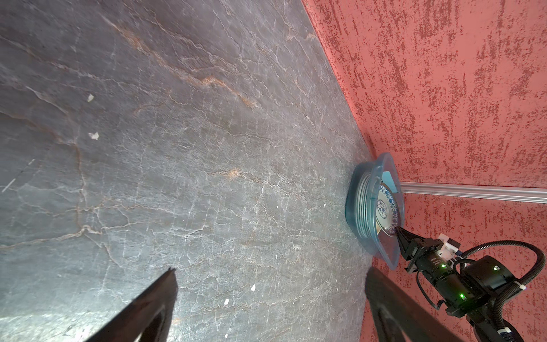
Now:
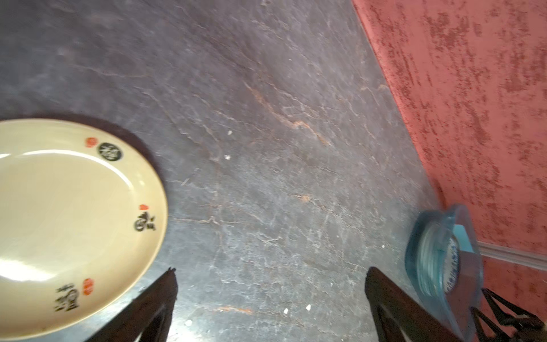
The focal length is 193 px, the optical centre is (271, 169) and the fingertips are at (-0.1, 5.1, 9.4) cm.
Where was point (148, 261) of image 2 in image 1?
out of view
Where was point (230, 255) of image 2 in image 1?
[132, 267]
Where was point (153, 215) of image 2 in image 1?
out of view
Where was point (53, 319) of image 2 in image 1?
out of view
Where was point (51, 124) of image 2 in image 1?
out of view
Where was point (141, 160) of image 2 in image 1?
out of view
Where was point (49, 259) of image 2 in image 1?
out of view
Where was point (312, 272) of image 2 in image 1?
[252, 251]
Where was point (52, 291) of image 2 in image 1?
out of view
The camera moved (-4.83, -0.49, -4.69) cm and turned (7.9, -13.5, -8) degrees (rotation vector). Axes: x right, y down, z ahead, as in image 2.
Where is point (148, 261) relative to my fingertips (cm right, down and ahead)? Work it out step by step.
In image 1: out of view, so can't triangulate
Depth by eye ≈ 18.0 cm
Right of the camera ≈ -11.5 cm
Down from the camera ≈ 8.0 cm
From the fingertips = (right, down, depth) - fingertips = (-11.5, 8.0, 18.0) - (-0.1, 5.1, 9.4) = (-11.4, 2.9, 8.6) cm
Between the fingers? no
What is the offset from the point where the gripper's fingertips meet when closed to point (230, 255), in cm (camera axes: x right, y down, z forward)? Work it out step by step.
In image 1: (132, 267)
Lens distortion: small
Corrected for the turn = (132, 267) rotated by (-7.9, 13.5, 8) degrees = (173, 270)
Shift in x = 173 - 230 = -57 px
Pixels from centre = 173 - 271 = -98 px
Depth = (focal length · move right - pixels from centre · move ahead) / shift = (193 · (-4.83) - (-98) · (-4.69)) / (-57) = (-932.19 - 459.62) / (-57) = -1391.81 / (-57) = 24.4 cm
Right of the camera ≈ -5.1 cm
Down from the camera ≈ 10.2 cm
From the fingertips = (right, down, depth) - fingertips = (-5.1, 10.2, 24.4) - (-0.1, 5.1, 9.4) = (-5.0, 5.1, 15.0) cm
Between the fingers? no
